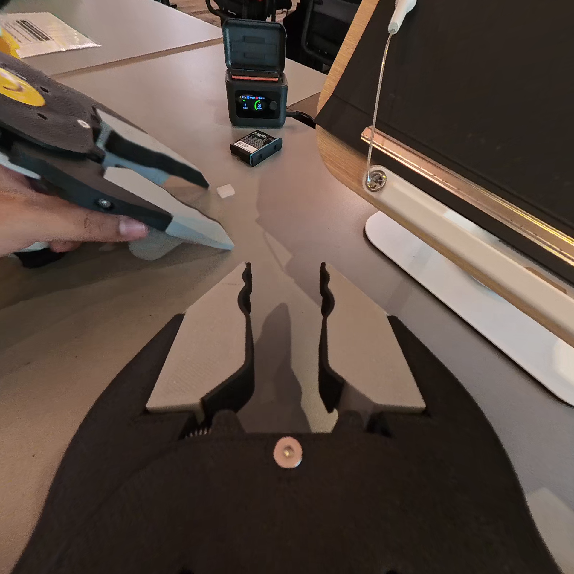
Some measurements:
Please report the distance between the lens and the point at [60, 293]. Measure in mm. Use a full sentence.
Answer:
In this image, the depth of the point at [60, 293] is roughly 183mm.
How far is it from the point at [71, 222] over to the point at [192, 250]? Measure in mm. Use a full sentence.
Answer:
The real-world distance between the point at [71, 222] and the point at [192, 250] is approximately 85mm.
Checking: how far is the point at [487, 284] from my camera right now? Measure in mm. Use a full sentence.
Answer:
Judging by eye, the point at [487, 284] is 132mm from the camera.
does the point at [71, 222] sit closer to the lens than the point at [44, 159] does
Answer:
No.
